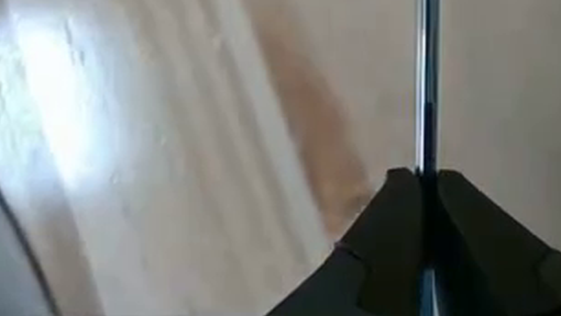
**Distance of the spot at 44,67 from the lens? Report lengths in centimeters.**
20.7 cm.

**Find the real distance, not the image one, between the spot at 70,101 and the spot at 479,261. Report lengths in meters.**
0.165 m.

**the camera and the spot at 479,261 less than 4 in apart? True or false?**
True.

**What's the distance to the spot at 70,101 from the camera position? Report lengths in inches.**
8.1 in.

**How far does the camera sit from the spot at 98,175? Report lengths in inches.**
8.1 in.

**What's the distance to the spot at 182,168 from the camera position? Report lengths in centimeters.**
18.4 cm.

